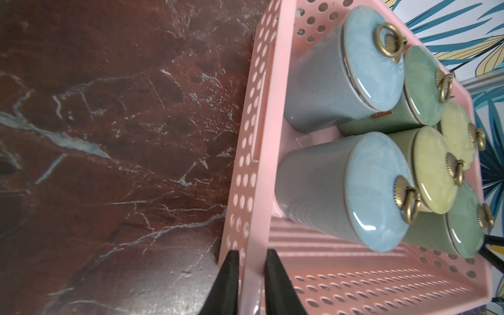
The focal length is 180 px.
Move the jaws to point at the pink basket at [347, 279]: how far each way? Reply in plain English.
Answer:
Centering the claw on the pink basket at [347, 279] means moving it 0.093 m right and 0.089 m down.
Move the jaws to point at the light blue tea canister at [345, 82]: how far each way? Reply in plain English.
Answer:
Centering the claw on the light blue tea canister at [345, 82] means moving it 0.067 m right and 0.075 m up.
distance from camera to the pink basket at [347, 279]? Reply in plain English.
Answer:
The estimated depth of the pink basket at [347, 279] from the camera is 0.171 m.
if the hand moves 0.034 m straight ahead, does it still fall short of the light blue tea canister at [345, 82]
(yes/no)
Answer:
yes
